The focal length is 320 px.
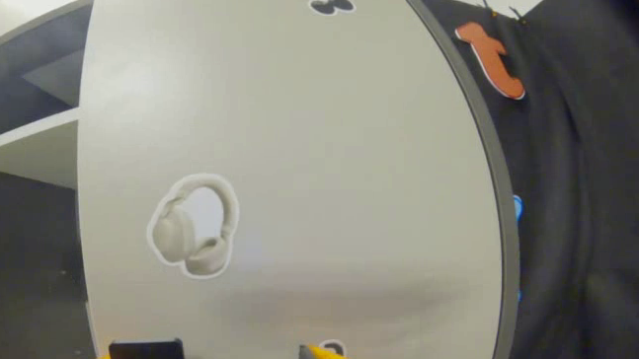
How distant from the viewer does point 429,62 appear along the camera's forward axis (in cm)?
21.6

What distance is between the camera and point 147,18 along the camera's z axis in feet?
0.611

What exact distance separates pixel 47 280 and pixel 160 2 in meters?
0.419

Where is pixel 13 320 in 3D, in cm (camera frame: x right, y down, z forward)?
(-34.9, 18.5, 20.3)

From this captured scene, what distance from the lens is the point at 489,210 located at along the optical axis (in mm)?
191

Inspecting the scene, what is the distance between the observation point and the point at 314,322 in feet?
0.495

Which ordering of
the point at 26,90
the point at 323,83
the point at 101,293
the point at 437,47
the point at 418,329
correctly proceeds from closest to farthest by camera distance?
the point at 101,293 < the point at 418,329 < the point at 323,83 < the point at 437,47 < the point at 26,90

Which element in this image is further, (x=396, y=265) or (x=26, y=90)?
(x=26, y=90)

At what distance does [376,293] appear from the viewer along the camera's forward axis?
0.162 metres

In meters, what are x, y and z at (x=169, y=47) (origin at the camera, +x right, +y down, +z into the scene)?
(-0.092, -0.105, 0.180)

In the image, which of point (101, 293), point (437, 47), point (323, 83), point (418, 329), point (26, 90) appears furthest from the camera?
point (26, 90)

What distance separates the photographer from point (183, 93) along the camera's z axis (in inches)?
6.77

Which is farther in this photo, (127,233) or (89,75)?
(89,75)

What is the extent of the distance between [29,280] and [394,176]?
435 mm

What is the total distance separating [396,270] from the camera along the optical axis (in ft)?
0.549

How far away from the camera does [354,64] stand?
0.200 meters

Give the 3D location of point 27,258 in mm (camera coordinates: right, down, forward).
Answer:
(-364, 107, 260)

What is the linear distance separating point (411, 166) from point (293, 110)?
7.8cm

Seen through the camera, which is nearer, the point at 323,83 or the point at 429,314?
the point at 429,314

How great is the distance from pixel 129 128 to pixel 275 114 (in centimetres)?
8.7

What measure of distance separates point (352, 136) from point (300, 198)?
5.2cm

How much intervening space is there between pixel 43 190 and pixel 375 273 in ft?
1.476

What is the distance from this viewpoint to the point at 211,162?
0.163m
